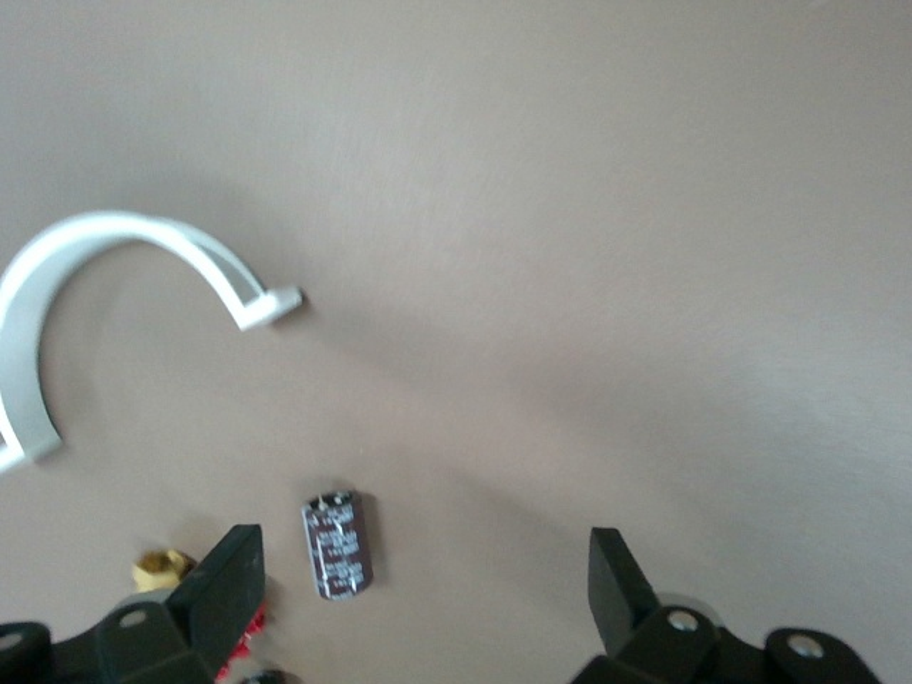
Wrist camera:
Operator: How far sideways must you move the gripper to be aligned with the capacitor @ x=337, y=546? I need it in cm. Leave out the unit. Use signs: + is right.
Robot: -5
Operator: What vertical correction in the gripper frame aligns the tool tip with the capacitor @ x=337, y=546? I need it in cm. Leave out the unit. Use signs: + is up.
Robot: -5
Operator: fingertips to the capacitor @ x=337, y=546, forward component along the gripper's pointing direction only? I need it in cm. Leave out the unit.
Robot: 11
